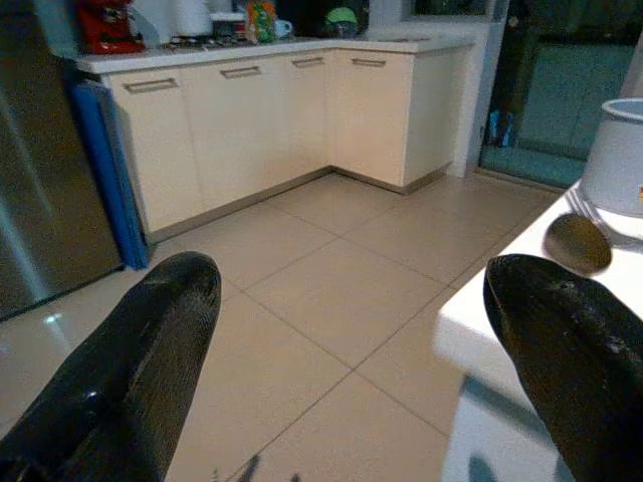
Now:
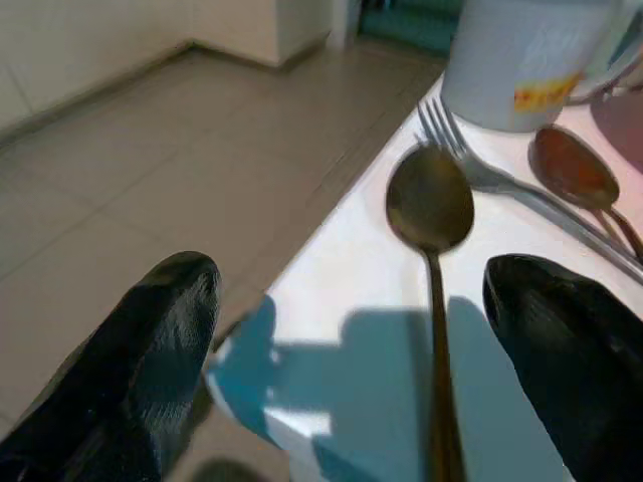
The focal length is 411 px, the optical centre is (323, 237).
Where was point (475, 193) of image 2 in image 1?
[611, 246]
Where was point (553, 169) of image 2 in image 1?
out of view
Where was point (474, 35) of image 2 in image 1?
[605, 147]
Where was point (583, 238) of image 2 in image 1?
out of view
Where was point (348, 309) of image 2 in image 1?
hidden
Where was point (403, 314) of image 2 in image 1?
hidden
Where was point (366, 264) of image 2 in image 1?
hidden
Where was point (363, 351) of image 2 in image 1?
hidden
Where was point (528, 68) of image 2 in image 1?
out of view
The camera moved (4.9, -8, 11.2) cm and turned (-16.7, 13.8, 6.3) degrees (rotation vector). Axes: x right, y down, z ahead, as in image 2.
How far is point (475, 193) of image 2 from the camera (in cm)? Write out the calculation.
Match in image 1: (611, 246)
Lens distortion: small
Without the rotation = (611, 246) rotated by (16.7, -13.8, -6.3) degrees = (484, 105)
Parallax in y = 105 - 193 = -88 px
Pixels from centre = 105 - 237 = -132 px
Depth = (focal length * move down - pixels from centre * move ahead) / parallax = (411 * (-8) - (-132) * 11.2) / (-88) = (-3288 - (-1478.4)) / (-88) = -1809.6 / (-88) = 20.6 cm
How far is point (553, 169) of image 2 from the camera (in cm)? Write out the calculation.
Match in image 1: out of view, so can't triangulate
Estimated depth ~ 21.8 cm
